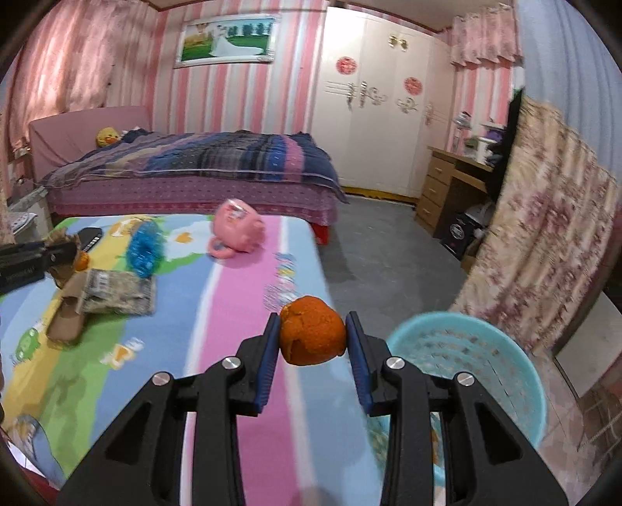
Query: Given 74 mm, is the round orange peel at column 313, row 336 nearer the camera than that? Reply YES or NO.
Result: NO.
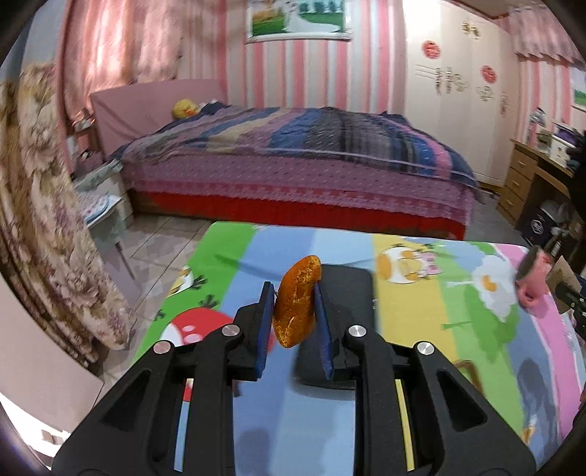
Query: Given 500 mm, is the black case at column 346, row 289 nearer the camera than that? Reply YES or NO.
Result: YES.
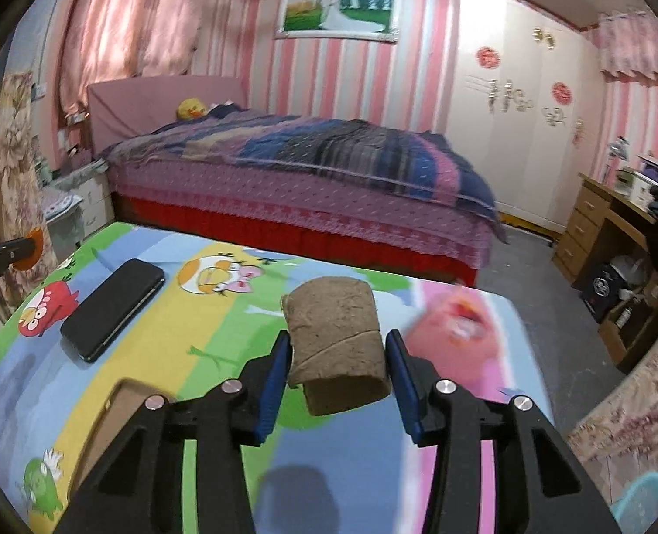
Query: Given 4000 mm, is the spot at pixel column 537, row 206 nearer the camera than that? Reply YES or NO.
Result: YES.
